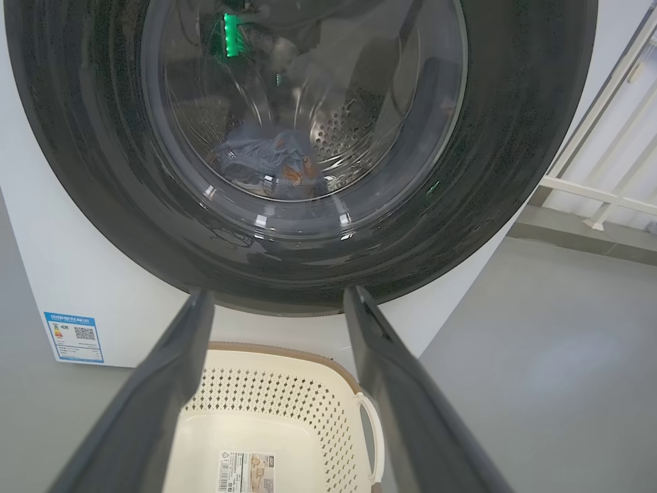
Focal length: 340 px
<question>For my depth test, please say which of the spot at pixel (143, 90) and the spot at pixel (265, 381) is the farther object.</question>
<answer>the spot at pixel (265, 381)</answer>
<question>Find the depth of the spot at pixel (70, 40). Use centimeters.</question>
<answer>roughly 20.8 centimetres</answer>
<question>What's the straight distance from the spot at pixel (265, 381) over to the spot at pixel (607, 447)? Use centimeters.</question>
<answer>roughly 63.8 centimetres</answer>
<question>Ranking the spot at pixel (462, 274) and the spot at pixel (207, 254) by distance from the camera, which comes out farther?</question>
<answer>the spot at pixel (462, 274)</answer>
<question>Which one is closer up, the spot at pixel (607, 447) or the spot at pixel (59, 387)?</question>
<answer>the spot at pixel (59, 387)</answer>
